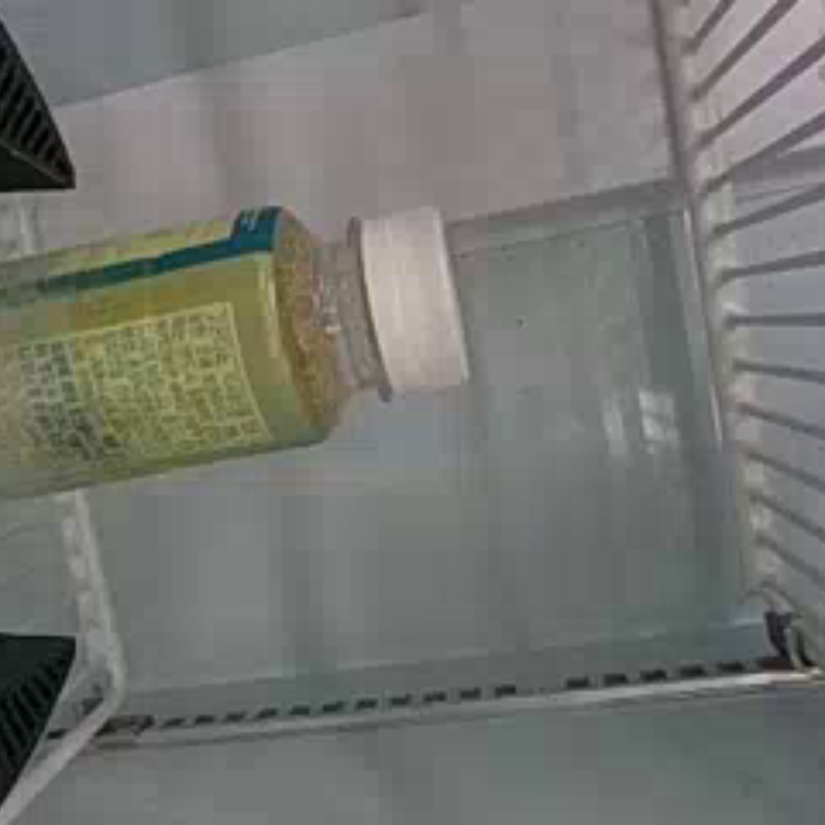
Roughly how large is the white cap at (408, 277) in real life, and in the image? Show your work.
Real size ≈ 3.7 cm
Edge pixels: (397, 213), (429, 386)
Size in the image = √((429 − 397)² + (386 − 213)²) = 176 px
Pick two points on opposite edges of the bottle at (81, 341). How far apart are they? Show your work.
Real size ≈ 5.1 cm
Edge pixels: (65, 253), (108, 479)
Size in the image = √((108 − 65)² + (479 − 253)²) = 230 px
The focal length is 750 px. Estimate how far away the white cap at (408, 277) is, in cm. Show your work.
Distance = focal length × real size / size in the image = 750 × 3.7 / 176 = 15.8 cm
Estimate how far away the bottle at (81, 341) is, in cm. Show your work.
Distance = focal length × real size / size in the image = 750 × 5.1 / 230 = 16.6 cm
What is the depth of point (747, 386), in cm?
27.9
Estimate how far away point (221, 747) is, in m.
0.299
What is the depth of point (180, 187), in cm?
31.9
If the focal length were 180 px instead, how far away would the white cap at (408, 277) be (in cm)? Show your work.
Distance = focal length × real size / size in the image = 180 × 3.7 / 176 = 3.8 cm
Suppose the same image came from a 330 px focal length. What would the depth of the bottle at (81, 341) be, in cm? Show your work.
Distance = focal length × real size / size in the image = 330 × 5.1 / 230 = 7.3 cm
